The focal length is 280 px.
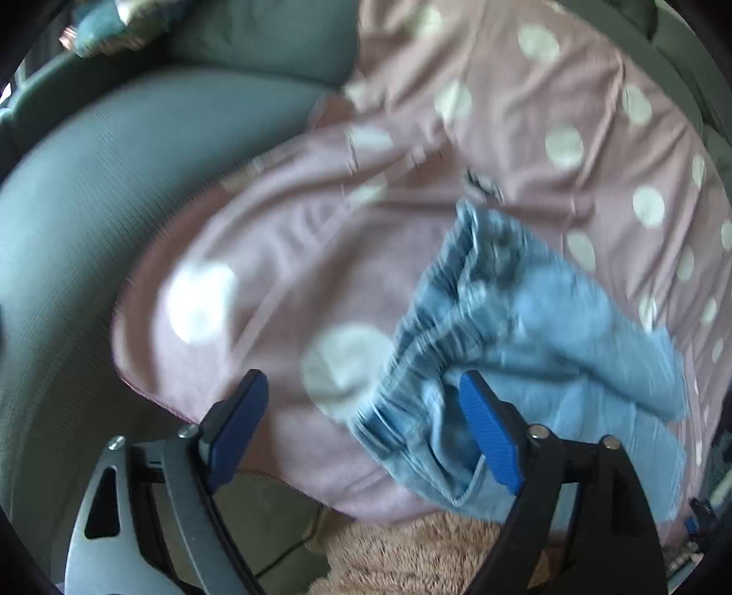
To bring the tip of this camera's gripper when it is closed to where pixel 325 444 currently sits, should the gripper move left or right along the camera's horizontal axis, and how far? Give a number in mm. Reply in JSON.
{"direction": "left", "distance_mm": 28}

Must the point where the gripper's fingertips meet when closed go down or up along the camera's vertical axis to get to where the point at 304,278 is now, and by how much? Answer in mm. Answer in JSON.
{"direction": "up", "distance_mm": 50}

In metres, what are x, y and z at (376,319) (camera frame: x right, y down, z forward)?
(0.007, 0.016, 0.216)

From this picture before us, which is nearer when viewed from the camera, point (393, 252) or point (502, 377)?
point (502, 377)

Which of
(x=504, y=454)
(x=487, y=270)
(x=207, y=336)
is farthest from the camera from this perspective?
(x=487, y=270)

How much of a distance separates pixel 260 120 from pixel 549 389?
0.472 meters

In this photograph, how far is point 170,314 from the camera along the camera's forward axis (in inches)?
7.95

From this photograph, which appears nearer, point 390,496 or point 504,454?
point 504,454

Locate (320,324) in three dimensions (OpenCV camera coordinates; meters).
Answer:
(-0.033, 0.019, 0.199)

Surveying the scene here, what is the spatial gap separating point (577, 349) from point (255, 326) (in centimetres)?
27.9

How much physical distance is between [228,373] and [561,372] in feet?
0.901

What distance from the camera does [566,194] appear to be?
1.135ft

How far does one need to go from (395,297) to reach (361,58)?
450mm

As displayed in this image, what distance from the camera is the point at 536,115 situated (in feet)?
1.018

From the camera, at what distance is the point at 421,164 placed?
0.307m

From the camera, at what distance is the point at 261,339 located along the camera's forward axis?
0.583 ft

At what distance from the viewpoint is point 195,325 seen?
0.195 meters

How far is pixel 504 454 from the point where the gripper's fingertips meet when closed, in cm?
7.7

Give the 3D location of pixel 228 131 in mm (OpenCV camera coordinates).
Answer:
(-188, -228, 299)

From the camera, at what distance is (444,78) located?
1.145 feet

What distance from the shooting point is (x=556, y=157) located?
33.1 cm

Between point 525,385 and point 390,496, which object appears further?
point 525,385

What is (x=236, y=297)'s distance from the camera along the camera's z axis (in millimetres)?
198

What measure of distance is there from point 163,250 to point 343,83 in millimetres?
425

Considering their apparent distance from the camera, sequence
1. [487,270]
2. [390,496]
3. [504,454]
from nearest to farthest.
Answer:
[504,454], [390,496], [487,270]

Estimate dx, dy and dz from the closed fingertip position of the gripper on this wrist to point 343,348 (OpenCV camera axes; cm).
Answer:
(-1.6, 0.1, 6.8)

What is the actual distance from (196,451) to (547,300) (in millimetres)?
302
